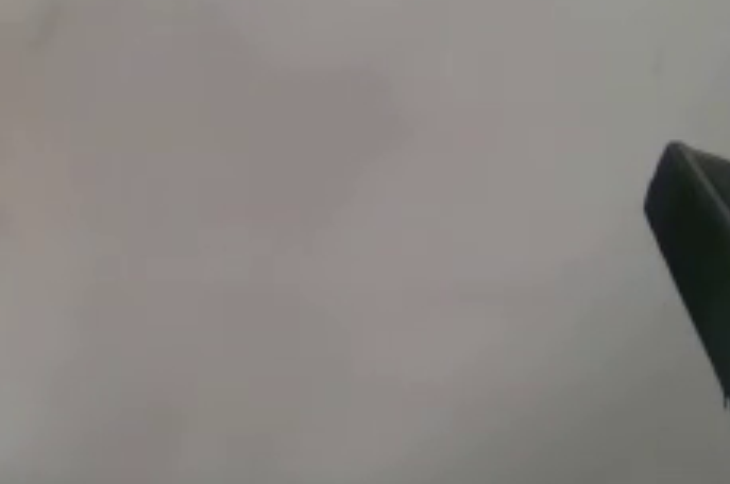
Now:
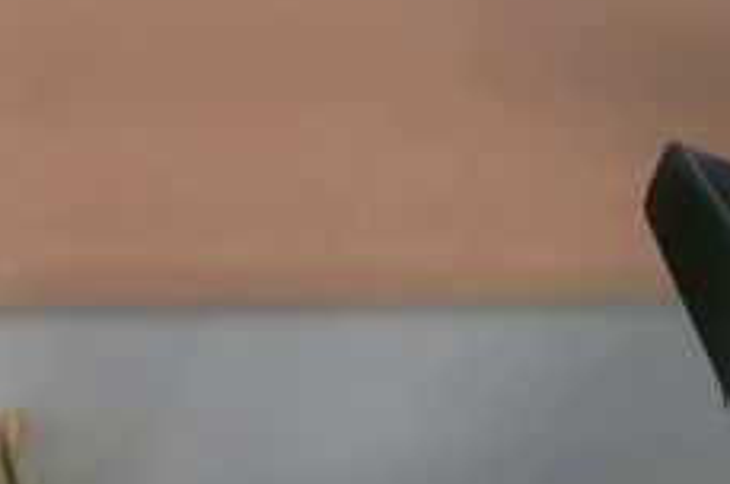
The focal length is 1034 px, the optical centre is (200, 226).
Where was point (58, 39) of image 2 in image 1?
out of view
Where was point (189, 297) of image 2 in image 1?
out of view
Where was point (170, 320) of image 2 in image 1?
out of view
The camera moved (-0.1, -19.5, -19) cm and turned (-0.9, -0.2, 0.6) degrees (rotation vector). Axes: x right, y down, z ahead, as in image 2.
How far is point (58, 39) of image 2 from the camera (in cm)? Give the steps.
Same point in image 1: out of view, so can't triangulate
Estimated depth: about 41.3 cm
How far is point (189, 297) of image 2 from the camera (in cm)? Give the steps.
Same point in image 1: out of view, so can't triangulate
Estimated depth: about 31.2 cm
